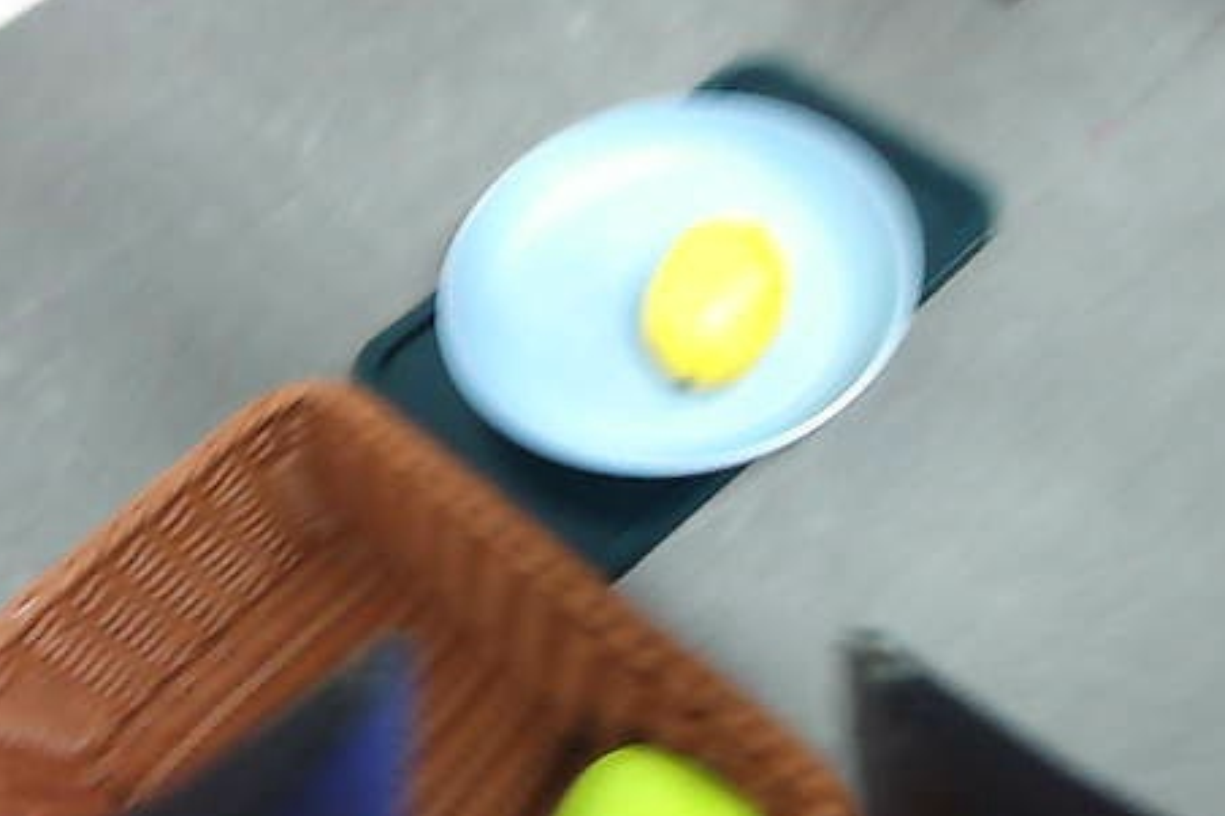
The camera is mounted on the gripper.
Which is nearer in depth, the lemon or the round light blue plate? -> the lemon
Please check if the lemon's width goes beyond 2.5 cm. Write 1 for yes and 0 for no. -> 1
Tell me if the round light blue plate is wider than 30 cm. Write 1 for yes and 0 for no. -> 0
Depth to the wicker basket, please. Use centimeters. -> 49.7 cm
